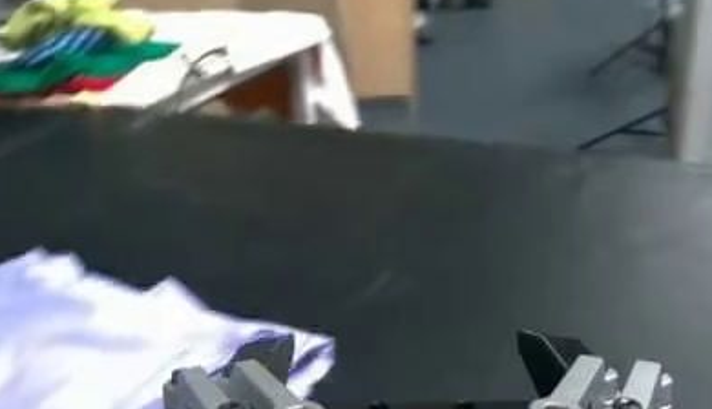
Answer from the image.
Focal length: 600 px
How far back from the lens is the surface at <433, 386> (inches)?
About 13.6 in.
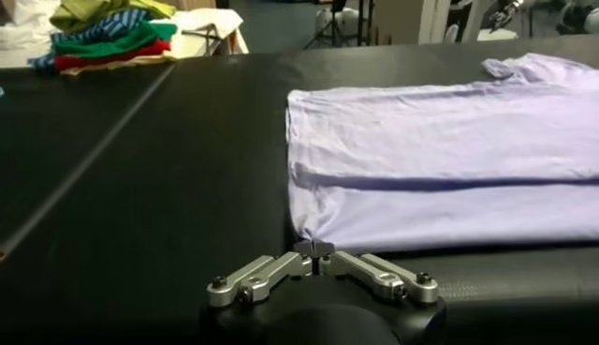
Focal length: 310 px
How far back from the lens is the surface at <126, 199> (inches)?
About 12.1 in.
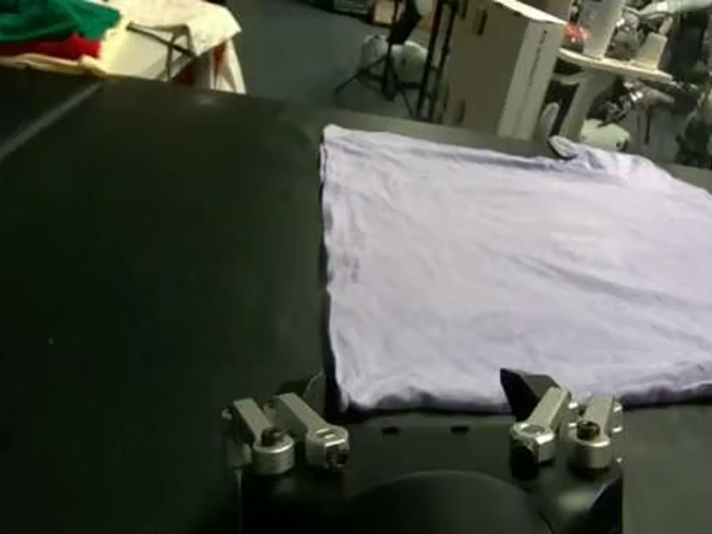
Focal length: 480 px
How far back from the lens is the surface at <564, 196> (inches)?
About 20.8 in.
